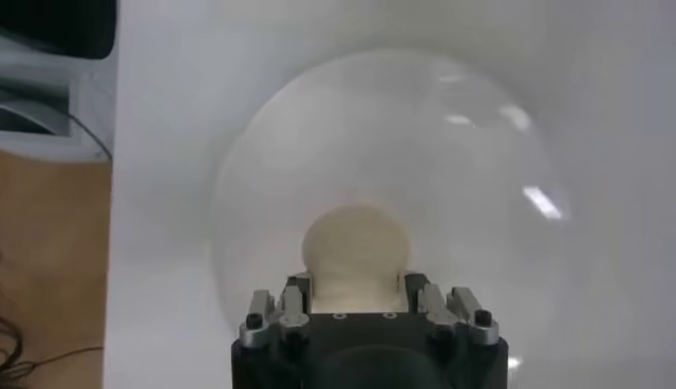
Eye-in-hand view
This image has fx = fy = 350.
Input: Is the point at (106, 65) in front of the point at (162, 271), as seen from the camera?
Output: no
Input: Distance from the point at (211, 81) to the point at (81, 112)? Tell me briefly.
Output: The point at (81, 112) and the point at (211, 81) are 640 millimetres apart.
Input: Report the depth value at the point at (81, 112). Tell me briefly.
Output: The point at (81, 112) has a depth from the camera of 736 millimetres.
